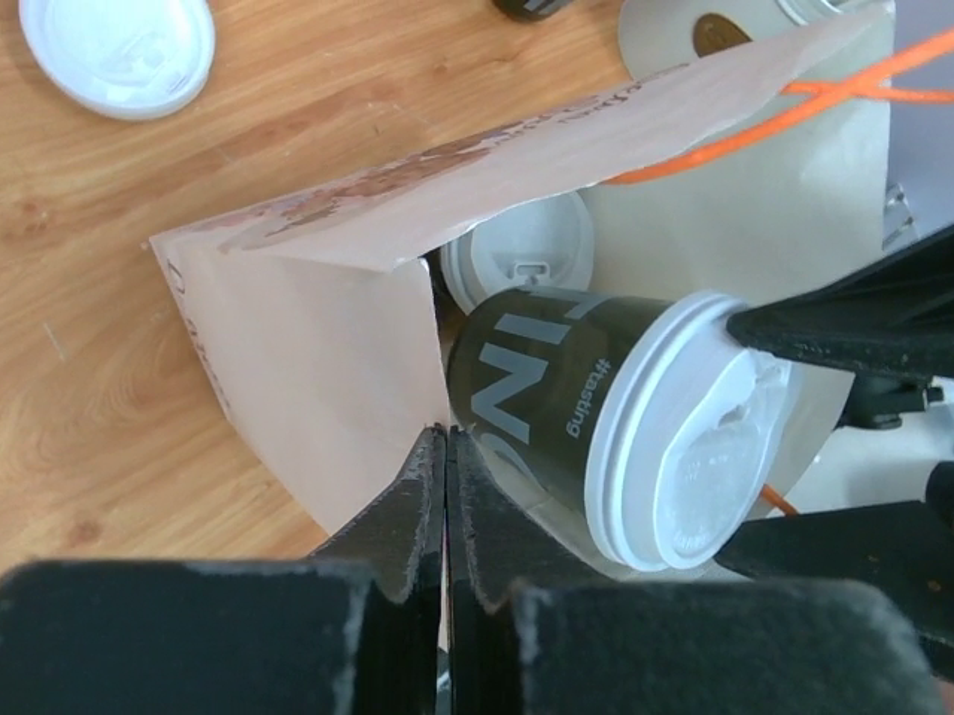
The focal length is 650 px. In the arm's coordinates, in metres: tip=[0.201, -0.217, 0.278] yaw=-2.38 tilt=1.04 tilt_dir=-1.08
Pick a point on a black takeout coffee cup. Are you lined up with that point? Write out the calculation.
Black takeout coffee cup: at (555, 395)
Spot straight below the gripper: (257, 426)
Gap right in the picture ≈ 0.046 m
Gap up in the picture ≈ 0.012 m
Picture right, in the arm's axes = (cos(yaw), sin(yaw)) = (cos(-2.38), sin(-2.38)) = (-0.724, -0.690)
Picture up, in the arm's axes = (-sin(yaw), cos(yaw)) = (0.690, -0.724)
Move = gap right · picture right + gap up · picture up = 0.046 · (-0.724, -0.690) + 0.012 · (0.690, -0.724) = (-0.025, -0.040) m
New position = tip + move = (0.201, -0.217) + (-0.025, -0.040) = (0.176, -0.257) m
Distance to move = √((-0.025)² + (-0.040)²) = 0.047 m
Lined up (within 0.02 m)? 0.047 ≥ 0.02, so no
